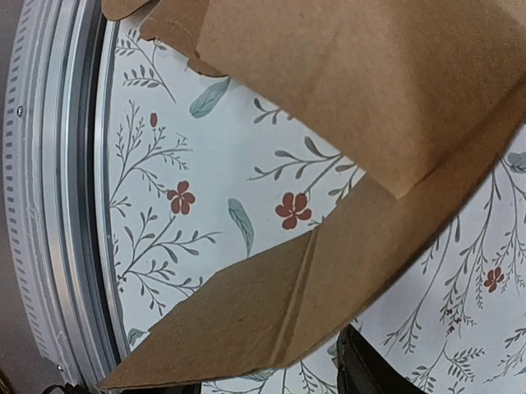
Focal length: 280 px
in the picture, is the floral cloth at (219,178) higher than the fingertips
Yes.

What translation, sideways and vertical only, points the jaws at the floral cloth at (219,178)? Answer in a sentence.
Move the gripper 2.4 centimetres to the left and 3.4 centimetres up.

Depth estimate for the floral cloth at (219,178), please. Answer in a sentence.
It's 14.6 centimetres away.

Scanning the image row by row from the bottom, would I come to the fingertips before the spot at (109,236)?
Yes.

